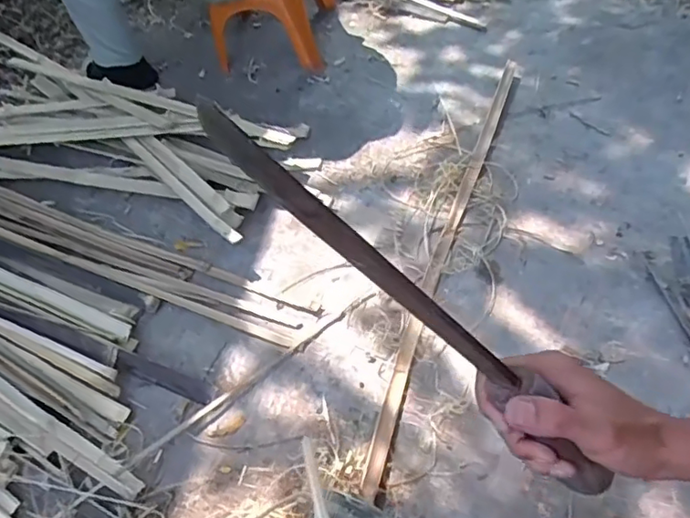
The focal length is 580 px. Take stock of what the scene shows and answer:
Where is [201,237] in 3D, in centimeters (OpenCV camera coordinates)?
(-31.1, -4.6, 124.7)

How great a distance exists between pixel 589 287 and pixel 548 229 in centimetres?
15.1

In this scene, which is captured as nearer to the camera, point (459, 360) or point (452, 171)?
point (459, 360)

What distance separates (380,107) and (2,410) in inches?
41.47

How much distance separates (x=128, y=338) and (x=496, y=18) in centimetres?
132.7

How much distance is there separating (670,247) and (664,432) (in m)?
0.86

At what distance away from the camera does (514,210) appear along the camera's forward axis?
3.944 feet

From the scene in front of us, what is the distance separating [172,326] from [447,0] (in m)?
1.34

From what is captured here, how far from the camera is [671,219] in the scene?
3.820 feet

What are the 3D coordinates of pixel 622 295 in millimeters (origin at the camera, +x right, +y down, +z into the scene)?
(513, 67, 1064)

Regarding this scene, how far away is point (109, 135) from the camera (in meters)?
1.43

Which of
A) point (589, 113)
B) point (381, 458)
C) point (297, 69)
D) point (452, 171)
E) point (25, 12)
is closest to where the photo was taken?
point (381, 458)

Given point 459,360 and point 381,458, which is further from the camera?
point 459,360

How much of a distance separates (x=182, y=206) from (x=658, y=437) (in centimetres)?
110.3

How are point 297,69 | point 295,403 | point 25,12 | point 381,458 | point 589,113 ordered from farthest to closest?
point 25,12
point 297,69
point 589,113
point 295,403
point 381,458

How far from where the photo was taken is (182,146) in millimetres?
1379

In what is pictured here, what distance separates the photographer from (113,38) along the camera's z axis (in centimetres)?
153.1

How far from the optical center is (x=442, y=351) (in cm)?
99.7

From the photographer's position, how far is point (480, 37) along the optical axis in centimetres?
160.4

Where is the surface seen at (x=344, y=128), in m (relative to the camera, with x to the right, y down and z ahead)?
(-0.001, -0.325, 1.429)

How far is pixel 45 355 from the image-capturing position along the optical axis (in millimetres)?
1045

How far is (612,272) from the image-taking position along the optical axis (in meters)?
1.09

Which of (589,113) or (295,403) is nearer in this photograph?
(295,403)
